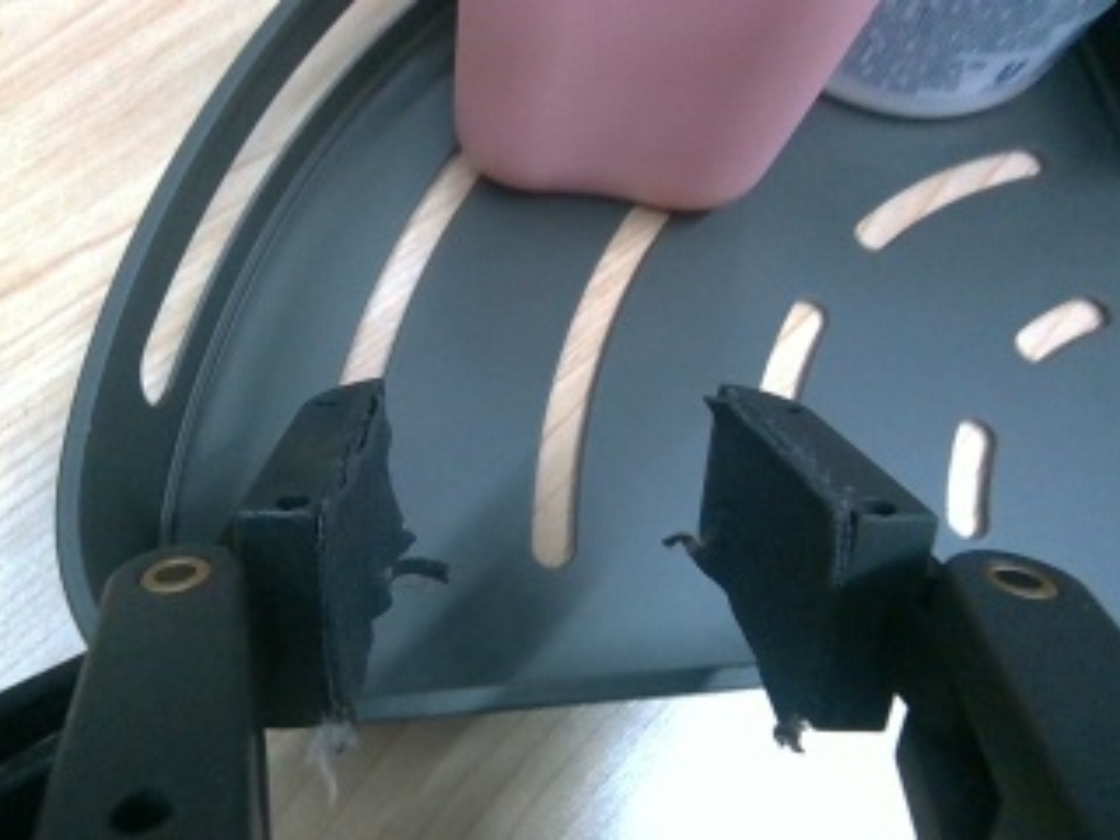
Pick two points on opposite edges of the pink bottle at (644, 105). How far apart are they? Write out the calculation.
Actual size ≈ 6.4 cm
Endpoints: (456, 105), (806, 105)
Size in the image = 806 - 456 = 350 px
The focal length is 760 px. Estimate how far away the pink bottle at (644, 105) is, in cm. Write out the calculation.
Distance from the camera = focal length · actual size / size in the image = 760 · 6.4 / 350 = 13.9 cm
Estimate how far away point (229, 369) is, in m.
0.146
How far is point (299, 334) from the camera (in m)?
0.150
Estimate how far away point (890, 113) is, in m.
0.178
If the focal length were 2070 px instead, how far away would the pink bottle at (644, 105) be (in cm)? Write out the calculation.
Distance from the camera = focal length · actual size / size in the image = 2070 · 6.4 / 350 = 37.9 cm
